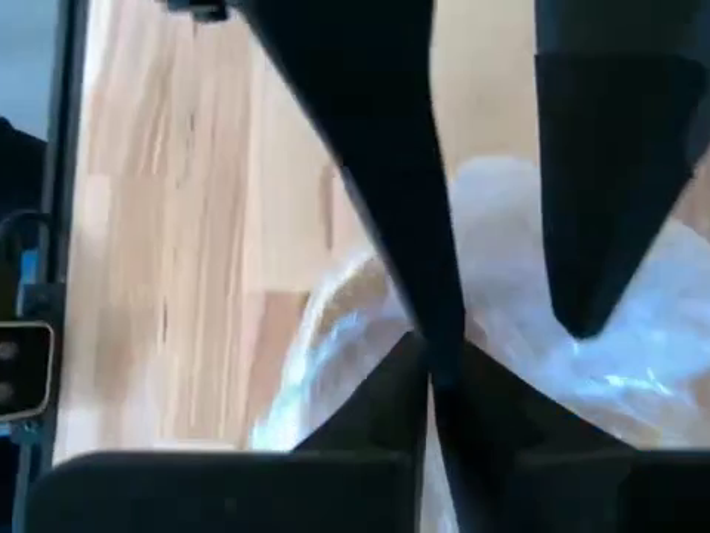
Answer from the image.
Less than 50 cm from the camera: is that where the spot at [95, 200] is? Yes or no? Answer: yes
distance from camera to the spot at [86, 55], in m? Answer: 0.275 m
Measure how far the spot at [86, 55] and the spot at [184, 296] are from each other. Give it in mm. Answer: 149 mm
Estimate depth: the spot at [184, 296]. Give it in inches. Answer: 9.7 in
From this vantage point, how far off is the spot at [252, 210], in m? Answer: 0.243 m
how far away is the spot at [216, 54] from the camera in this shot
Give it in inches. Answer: 10.1 in
